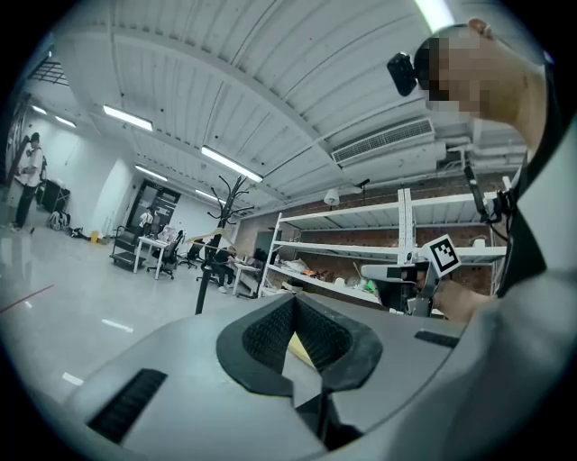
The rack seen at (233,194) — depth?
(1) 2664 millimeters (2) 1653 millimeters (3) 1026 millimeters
(3)
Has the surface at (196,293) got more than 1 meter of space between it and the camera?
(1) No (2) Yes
(2)
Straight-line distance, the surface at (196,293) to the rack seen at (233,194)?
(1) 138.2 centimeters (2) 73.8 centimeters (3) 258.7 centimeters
(3)
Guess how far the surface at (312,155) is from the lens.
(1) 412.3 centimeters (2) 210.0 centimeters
(2)
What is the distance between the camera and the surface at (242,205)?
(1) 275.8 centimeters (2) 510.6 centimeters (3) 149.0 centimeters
(2)
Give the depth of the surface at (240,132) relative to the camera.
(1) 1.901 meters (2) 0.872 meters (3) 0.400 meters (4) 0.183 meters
(1)
